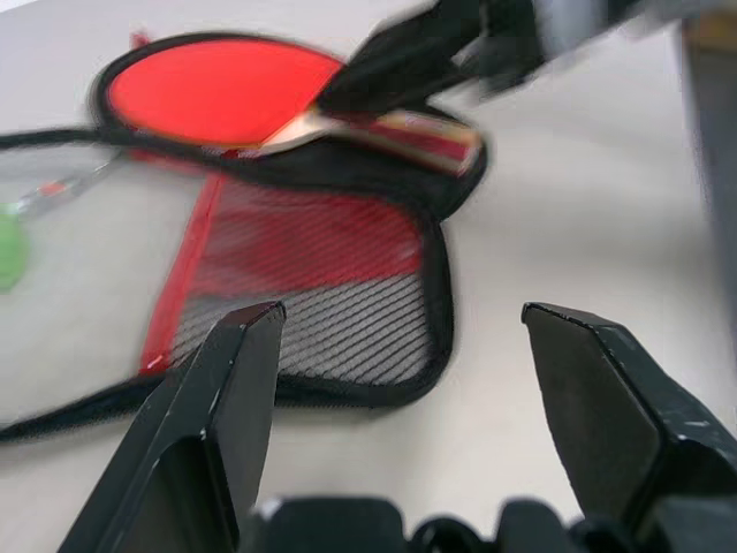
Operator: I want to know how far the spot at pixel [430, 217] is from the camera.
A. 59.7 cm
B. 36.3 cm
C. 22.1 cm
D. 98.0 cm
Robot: C
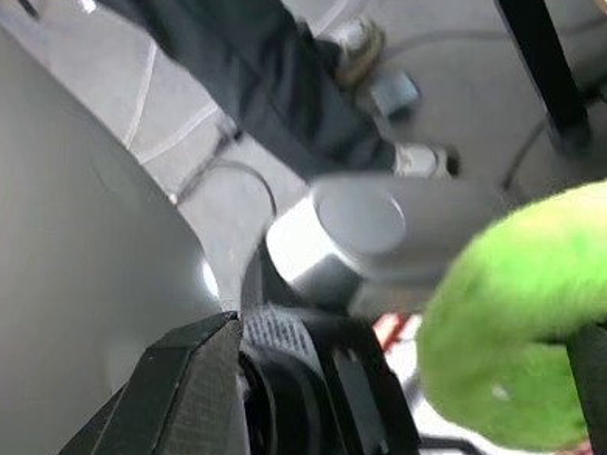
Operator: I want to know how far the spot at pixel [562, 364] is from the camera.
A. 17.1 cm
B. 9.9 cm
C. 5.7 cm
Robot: B
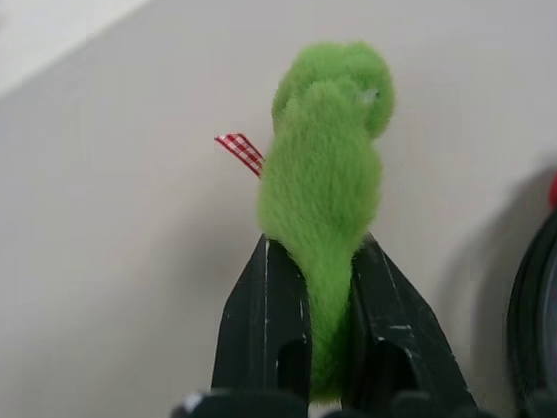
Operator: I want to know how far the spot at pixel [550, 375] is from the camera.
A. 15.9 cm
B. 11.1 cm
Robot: B
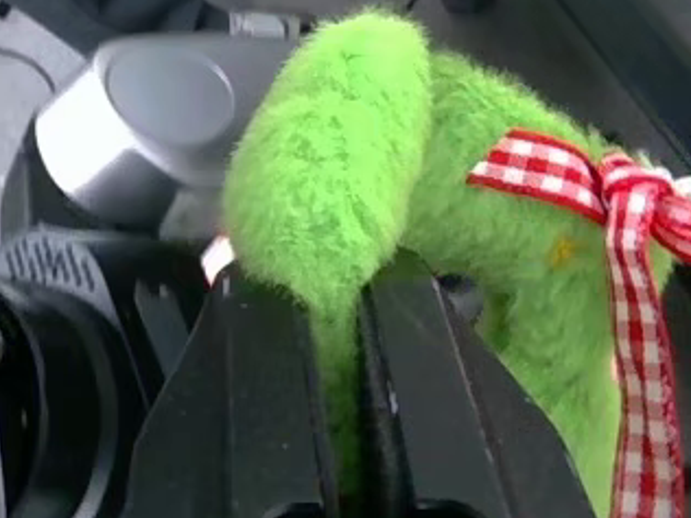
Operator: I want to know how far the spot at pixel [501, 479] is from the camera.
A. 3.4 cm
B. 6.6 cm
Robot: B
